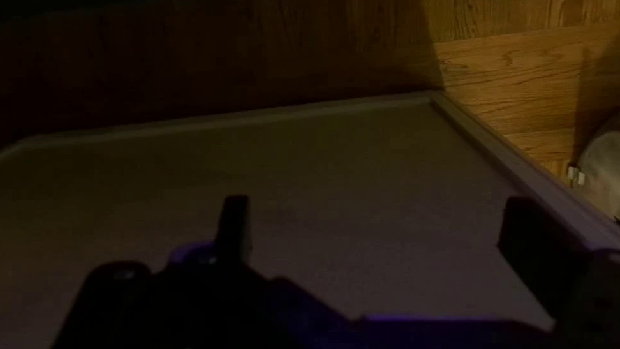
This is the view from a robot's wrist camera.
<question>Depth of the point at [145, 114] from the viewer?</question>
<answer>About 1.55 m from the camera.</answer>
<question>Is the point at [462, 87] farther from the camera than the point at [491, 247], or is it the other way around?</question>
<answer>The point at [462, 87] is the farther one.</answer>
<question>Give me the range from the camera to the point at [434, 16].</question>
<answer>Approximately 1.39 m.</answer>
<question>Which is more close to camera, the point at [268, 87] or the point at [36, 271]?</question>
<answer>Closer: the point at [36, 271]</answer>
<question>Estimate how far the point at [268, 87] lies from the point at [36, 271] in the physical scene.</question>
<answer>Just about 0.95 m.</answer>
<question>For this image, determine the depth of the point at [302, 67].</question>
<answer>Around 1.48 m.</answer>
